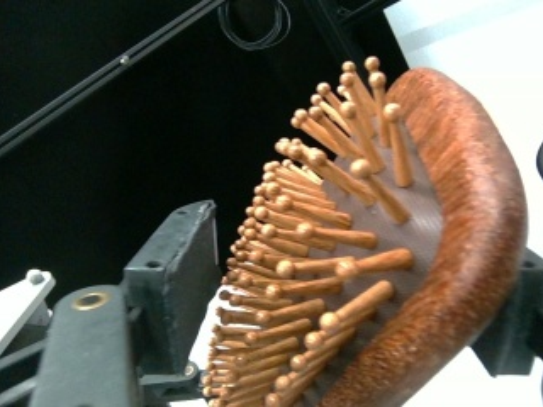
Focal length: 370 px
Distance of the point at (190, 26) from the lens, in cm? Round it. 120 centimetres.
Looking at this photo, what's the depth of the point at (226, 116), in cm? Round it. 135 centimetres.
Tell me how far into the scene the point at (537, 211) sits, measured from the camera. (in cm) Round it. 28 centimetres.
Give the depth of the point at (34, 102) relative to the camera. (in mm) 1065 millimetres.
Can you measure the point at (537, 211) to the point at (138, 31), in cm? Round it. 122 centimetres.
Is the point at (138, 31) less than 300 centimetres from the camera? Yes.
